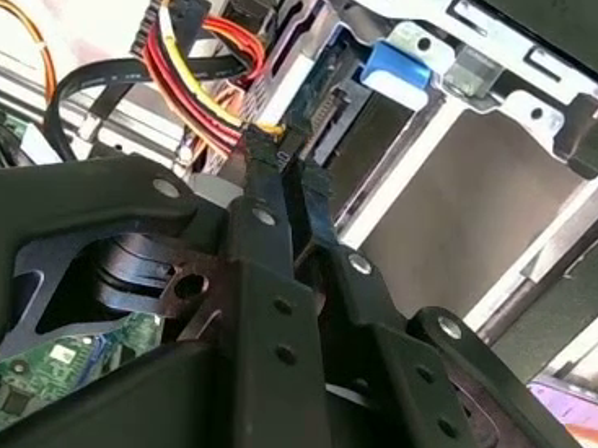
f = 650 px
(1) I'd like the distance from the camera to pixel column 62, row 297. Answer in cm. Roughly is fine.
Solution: about 10 cm
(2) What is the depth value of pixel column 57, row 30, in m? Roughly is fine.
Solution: about 0.30 m
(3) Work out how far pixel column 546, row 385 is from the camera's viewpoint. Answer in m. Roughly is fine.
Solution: about 0.43 m
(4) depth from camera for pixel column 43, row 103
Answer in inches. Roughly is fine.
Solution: about 12 in
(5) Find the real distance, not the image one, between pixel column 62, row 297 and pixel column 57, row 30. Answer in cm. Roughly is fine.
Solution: about 23 cm
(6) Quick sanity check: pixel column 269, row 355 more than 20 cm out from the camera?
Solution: nope
